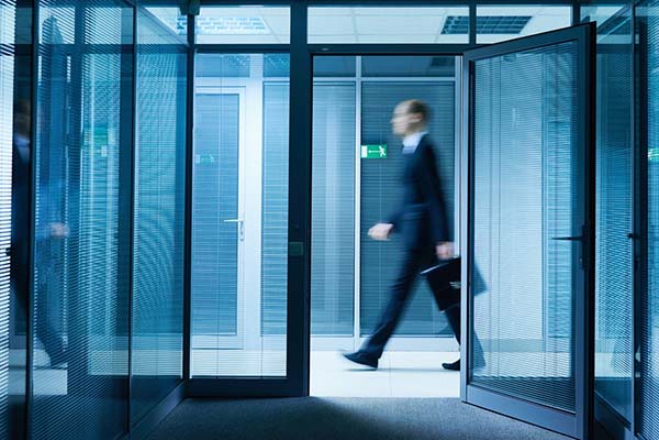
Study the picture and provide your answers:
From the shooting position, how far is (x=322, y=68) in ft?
18.1

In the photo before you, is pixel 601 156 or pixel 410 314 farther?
pixel 410 314

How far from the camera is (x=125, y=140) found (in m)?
3.30

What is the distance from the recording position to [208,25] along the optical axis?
4.36 meters

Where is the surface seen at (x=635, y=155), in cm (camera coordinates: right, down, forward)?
(139, -29, 335)

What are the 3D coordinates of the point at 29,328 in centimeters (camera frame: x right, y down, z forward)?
(-95, 34, 233)

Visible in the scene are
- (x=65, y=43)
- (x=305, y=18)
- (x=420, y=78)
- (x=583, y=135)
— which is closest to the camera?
(x=65, y=43)

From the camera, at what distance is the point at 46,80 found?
7.99 ft

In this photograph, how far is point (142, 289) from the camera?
3570 mm

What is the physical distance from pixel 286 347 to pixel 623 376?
1835 millimetres

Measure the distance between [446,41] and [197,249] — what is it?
190 centimetres

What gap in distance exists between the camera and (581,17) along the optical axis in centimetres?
418

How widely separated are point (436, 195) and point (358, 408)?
4.67ft

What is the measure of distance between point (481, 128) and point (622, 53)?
0.86m

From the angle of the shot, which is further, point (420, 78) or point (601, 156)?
point (420, 78)

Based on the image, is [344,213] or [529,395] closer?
[529,395]

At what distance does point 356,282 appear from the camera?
561 cm

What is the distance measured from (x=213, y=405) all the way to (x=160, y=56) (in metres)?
1.92

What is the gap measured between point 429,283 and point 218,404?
148cm

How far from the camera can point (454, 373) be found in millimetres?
5020

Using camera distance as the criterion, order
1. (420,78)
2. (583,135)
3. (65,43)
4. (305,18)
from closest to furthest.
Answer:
(65,43) → (583,135) → (305,18) → (420,78)

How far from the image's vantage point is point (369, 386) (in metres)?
4.62

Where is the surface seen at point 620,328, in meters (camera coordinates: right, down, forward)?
(1.40, 0.52, 3.57)
